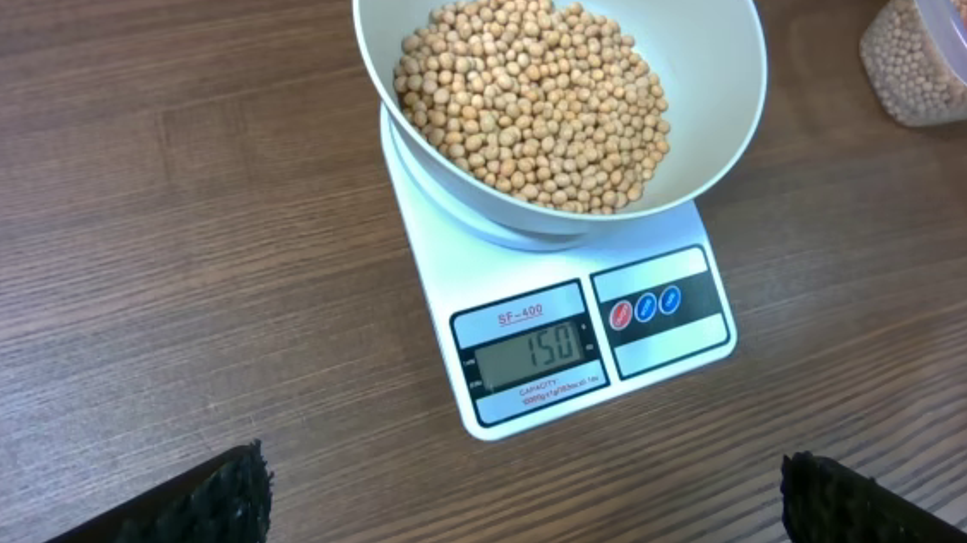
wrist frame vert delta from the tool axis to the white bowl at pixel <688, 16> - 71 mm up
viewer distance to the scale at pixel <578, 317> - 275 mm
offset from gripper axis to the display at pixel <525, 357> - 6 mm to the left and 76 mm down
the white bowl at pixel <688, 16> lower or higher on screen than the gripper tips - higher
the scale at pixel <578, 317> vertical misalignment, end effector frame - 64 mm down
